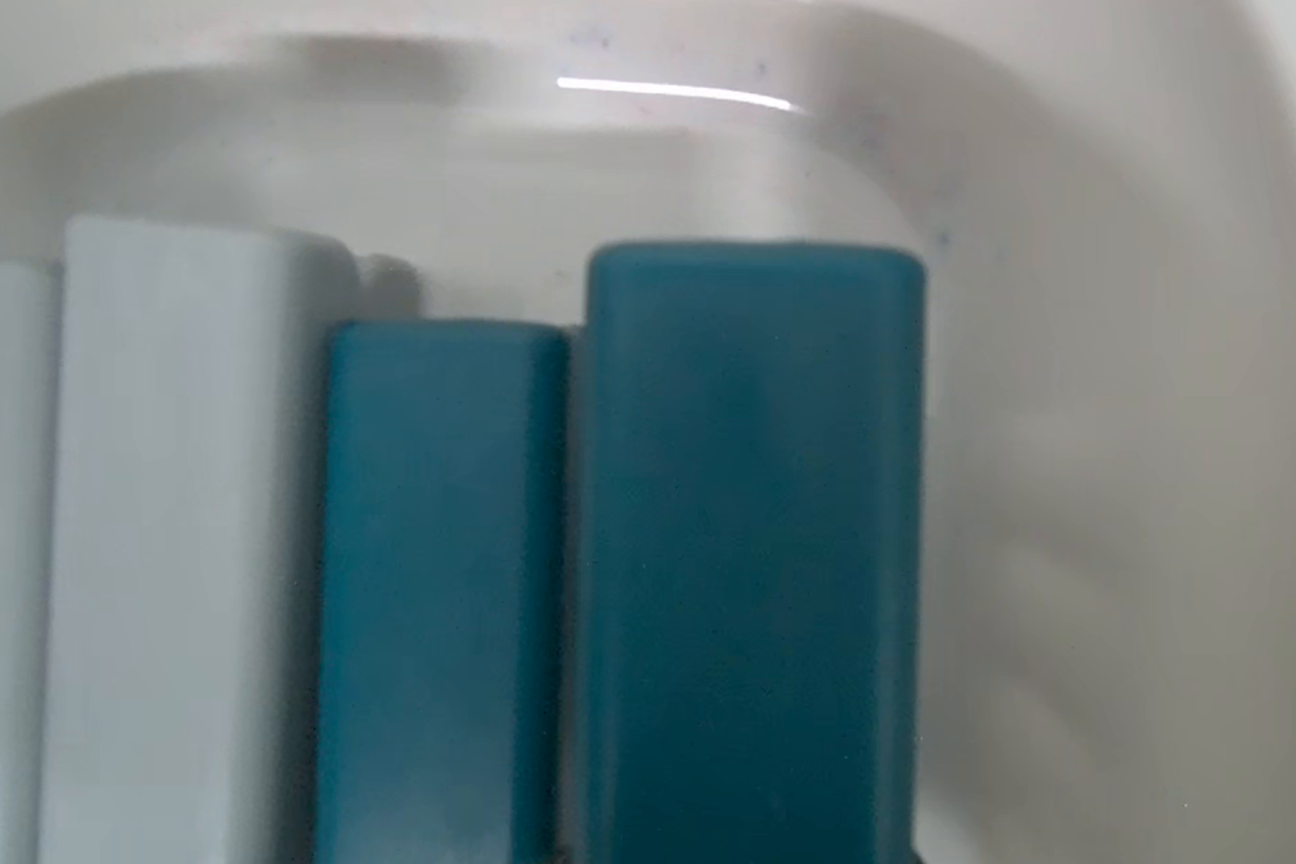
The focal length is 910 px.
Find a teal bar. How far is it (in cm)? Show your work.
Position in the image: (744, 607)
Endpoints: (580, 718), (912, 724)
Span in pixels = √((912 − 580)² + (724 − 718)²) = 332 px
True span ≈ 2.6 cm
Distance = focal length × true span / span in pixels = 910 × 2.6 / 332 = 7.1 cm
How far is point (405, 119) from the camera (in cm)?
12.8
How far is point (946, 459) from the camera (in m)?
0.12
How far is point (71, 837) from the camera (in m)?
0.10
